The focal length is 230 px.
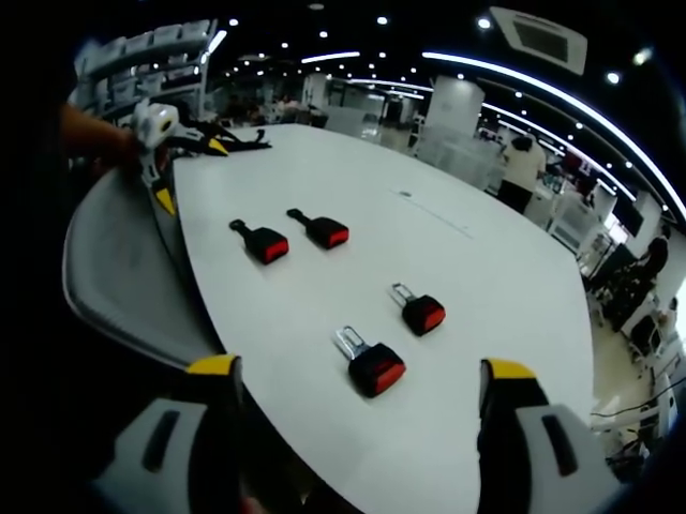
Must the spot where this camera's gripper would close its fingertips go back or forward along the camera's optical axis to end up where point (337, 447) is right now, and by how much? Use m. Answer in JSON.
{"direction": "forward", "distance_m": 0.038}

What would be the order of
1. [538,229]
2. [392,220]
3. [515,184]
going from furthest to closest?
1. [515,184]
2. [538,229]
3. [392,220]

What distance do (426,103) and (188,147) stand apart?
5.952 m

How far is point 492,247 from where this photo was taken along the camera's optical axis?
0.519 m

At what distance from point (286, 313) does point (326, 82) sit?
646.3 centimetres

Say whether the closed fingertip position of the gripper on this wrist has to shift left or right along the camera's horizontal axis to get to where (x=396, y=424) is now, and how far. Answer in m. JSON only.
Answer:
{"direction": "right", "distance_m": 0.042}

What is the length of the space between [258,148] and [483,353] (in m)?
1.102

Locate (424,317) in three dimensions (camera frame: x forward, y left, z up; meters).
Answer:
(0.271, -0.093, -0.069)

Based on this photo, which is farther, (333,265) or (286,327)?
(333,265)

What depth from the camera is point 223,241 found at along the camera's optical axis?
362 mm

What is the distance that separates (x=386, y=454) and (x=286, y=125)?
2092mm

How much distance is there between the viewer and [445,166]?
1.381 metres

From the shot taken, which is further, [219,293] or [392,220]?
[392,220]

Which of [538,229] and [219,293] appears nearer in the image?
[219,293]

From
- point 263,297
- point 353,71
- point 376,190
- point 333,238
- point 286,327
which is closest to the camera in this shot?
point 286,327

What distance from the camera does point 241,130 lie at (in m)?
1.375

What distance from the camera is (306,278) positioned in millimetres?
329

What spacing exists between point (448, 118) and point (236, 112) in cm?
492.8

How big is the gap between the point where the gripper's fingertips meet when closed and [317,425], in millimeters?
116

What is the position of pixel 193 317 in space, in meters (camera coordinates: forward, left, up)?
(0.247, 0.213, -0.074)

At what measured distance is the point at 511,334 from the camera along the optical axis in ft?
0.988

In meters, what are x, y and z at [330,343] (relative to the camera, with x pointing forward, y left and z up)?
(0.256, 0.024, -0.095)

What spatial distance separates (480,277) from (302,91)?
6150 millimetres

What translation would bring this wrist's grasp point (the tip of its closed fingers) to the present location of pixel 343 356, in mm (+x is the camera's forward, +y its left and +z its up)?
(120, 13, -45)

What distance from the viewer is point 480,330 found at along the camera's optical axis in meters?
0.302

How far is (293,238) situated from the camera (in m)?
0.400

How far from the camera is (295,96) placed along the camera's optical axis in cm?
443.5
